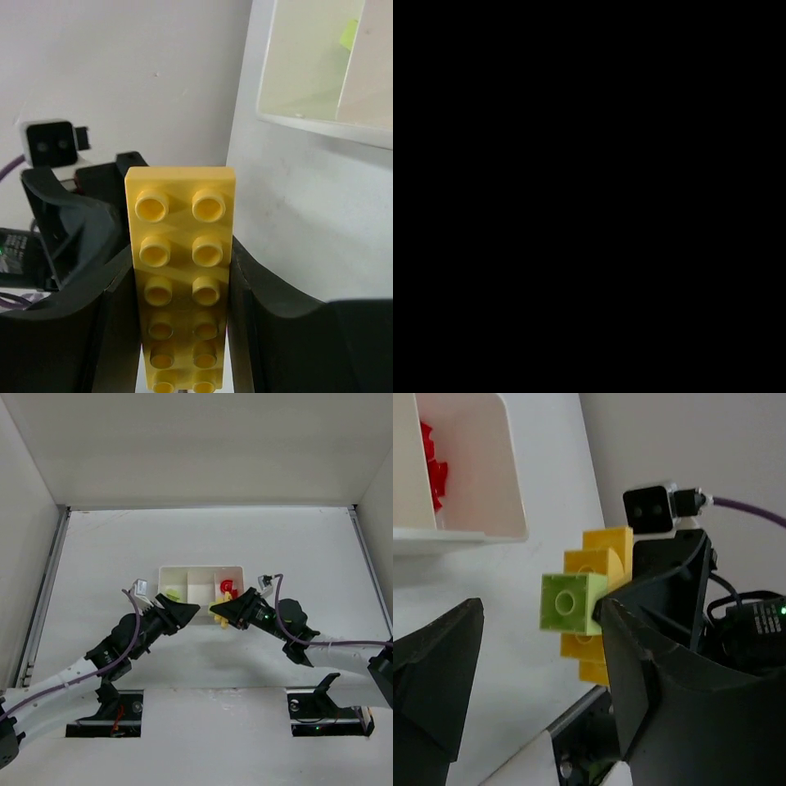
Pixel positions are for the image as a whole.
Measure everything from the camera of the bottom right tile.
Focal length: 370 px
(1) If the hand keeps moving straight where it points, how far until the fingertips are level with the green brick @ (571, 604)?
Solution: About 0.024 meters
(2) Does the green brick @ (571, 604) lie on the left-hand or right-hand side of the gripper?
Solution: Right
